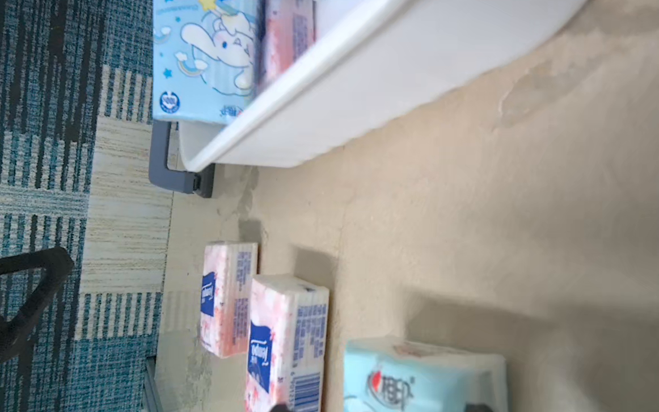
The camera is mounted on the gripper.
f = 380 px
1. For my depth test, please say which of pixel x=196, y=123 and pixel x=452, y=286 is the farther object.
pixel x=196, y=123
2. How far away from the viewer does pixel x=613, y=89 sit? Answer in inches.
3.7
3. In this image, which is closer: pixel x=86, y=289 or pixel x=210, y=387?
pixel x=210, y=387
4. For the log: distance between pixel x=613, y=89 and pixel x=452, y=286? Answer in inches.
3.1
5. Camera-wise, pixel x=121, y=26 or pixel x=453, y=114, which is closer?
pixel x=453, y=114
